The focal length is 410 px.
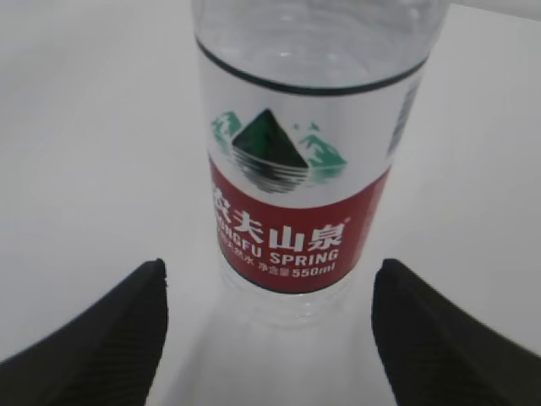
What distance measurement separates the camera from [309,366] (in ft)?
0.57

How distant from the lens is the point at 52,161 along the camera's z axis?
25.5cm

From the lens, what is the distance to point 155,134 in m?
0.27

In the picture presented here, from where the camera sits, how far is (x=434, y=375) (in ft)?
0.27

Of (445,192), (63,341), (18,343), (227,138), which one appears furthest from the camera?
(445,192)

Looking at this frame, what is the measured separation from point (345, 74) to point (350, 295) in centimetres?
12.7

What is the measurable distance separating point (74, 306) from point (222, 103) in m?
0.13

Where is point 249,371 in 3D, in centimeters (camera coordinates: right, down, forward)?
(-0.9, 7.6, 17.2)

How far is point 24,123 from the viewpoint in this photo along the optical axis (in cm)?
28.0

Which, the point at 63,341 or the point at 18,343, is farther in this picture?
the point at 18,343

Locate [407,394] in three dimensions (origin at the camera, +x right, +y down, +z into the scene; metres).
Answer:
(0.031, 0.047, 0.095)

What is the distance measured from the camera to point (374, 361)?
176mm

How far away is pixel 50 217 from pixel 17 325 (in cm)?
6.1

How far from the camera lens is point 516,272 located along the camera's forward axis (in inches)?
8.18

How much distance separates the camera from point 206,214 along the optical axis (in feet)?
0.75

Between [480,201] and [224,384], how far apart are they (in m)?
0.17

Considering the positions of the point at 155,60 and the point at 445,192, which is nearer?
the point at 445,192

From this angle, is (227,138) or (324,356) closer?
(227,138)

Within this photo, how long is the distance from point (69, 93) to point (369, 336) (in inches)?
10.30

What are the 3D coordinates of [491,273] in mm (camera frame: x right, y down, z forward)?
(108, 43, 207)

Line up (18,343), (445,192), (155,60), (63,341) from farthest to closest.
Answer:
(155,60) > (445,192) > (18,343) > (63,341)

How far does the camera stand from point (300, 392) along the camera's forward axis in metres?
0.17

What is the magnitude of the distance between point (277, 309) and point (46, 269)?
11.5 centimetres
